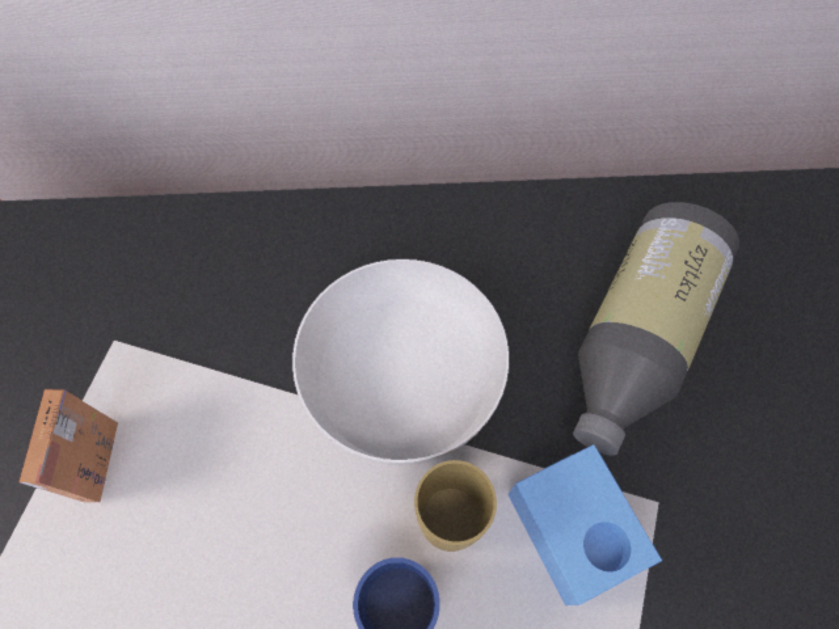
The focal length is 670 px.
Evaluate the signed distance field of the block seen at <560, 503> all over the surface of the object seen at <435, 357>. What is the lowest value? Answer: 3.9 centimetres.
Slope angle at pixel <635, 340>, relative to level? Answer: 13°.
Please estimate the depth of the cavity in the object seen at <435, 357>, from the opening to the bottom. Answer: 4.4 centimetres.
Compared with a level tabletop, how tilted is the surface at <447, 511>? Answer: 0°.
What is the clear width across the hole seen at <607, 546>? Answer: 2.8 centimetres.
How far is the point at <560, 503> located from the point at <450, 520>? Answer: 7.7 centimetres.
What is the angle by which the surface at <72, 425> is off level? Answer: 90°.
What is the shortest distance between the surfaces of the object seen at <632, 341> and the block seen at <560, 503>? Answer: 0.5 centimetres.
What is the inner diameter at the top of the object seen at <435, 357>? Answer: 14.0 centimetres.
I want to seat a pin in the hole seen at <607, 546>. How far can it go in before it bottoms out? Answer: 1.8 centimetres.
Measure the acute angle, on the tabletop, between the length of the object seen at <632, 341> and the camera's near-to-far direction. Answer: 30°.
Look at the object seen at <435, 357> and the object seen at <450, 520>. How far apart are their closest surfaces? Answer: 1.1 centimetres.
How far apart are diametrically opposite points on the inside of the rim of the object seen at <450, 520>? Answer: 4.3 centimetres.
